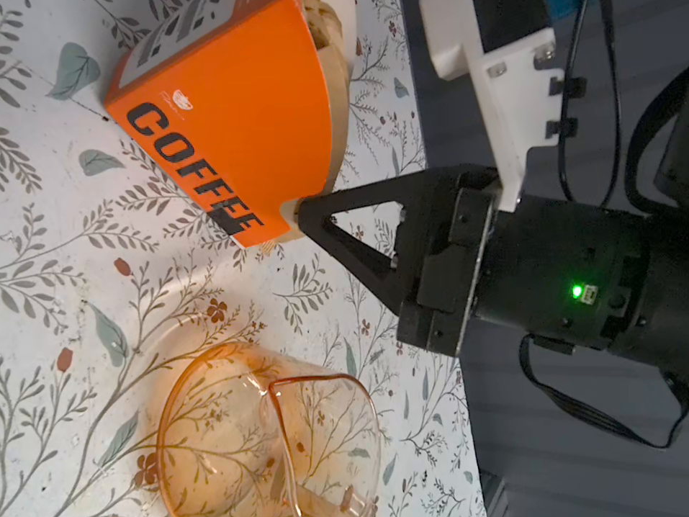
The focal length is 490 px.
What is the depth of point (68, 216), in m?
0.223
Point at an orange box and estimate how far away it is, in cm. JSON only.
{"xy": [241, 97], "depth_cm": 20.5}
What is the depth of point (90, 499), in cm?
22.4
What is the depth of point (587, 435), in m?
0.595
